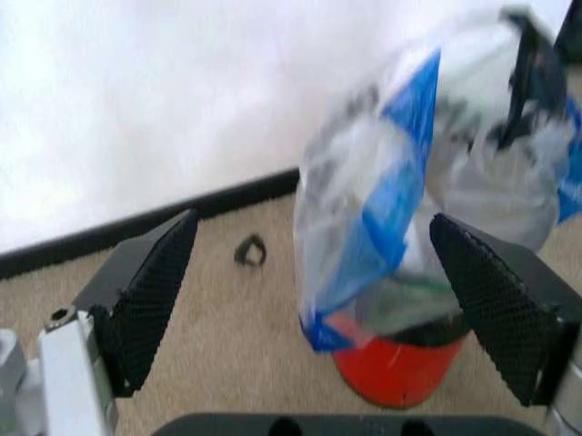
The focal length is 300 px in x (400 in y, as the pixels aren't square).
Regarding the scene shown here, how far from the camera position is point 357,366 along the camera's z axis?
0.398m

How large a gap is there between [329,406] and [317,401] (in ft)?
0.060

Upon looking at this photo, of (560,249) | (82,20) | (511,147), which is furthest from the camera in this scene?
(560,249)

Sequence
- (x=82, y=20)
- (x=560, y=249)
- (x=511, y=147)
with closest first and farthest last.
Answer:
(x=511, y=147) < (x=82, y=20) < (x=560, y=249)

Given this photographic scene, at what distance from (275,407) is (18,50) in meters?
0.546

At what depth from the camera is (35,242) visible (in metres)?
0.593

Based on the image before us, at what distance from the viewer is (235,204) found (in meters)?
0.662

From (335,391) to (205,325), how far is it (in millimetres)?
237

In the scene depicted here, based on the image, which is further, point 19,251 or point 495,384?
point 19,251

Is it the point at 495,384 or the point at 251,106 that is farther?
the point at 251,106

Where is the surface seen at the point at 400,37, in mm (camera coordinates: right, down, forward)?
(210, -259, 557)

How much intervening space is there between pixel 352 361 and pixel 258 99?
0.377 metres

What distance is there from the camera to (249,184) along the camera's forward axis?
25.42 inches

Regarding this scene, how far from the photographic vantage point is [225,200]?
2.127 feet

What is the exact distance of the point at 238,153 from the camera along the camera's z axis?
0.601 meters

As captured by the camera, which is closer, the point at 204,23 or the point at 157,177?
the point at 204,23

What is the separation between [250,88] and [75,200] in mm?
377

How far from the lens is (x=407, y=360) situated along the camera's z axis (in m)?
0.333

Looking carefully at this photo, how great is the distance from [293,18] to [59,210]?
519 mm

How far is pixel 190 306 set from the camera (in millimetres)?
549

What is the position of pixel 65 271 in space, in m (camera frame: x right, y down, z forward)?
(-0.476, 0.081, 0.620)

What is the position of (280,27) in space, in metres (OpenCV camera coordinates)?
(-0.015, -0.244, 0.497)

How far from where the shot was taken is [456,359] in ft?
1.493
